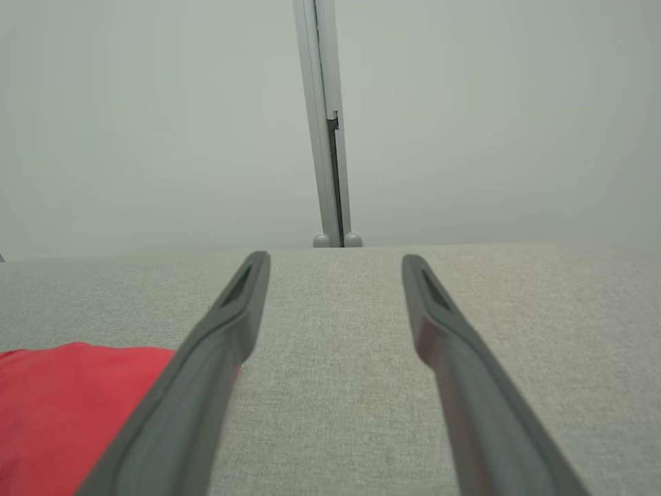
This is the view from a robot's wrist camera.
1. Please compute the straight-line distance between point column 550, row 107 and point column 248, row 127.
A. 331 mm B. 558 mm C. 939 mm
B
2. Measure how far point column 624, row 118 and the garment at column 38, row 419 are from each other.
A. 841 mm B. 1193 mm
A
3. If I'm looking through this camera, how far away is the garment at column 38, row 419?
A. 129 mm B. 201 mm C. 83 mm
B
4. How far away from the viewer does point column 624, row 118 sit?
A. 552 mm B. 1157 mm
A
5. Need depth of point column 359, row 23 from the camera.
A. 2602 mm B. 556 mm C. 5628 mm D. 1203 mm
B
